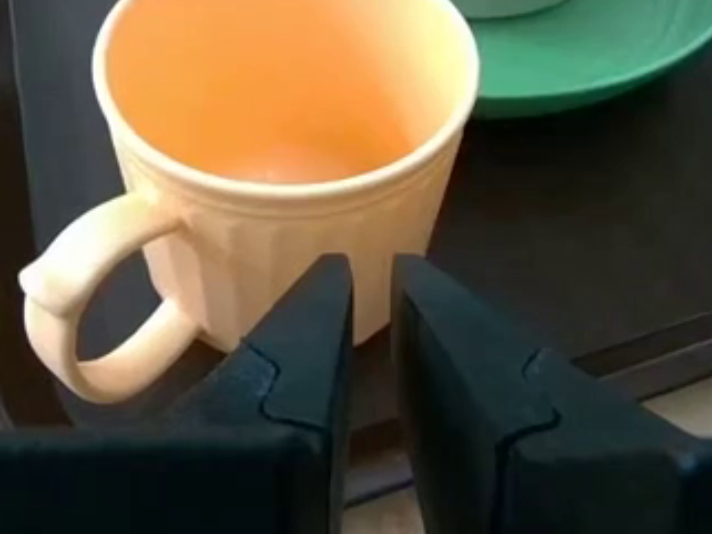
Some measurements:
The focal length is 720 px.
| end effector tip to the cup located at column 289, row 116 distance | 12.2 centimetres |
